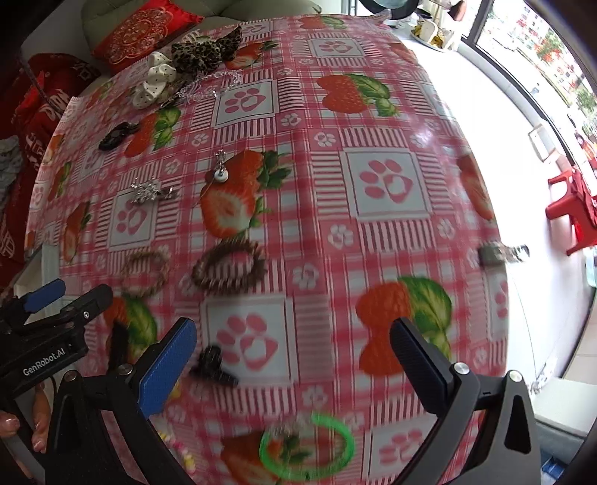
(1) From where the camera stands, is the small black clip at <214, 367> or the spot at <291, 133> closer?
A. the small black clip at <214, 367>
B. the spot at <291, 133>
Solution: A
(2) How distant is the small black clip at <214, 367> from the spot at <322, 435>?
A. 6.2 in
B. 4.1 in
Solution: B
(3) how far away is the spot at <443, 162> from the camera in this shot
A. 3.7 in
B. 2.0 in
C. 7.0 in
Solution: C
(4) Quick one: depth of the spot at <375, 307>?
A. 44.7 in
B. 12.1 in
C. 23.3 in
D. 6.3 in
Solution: D
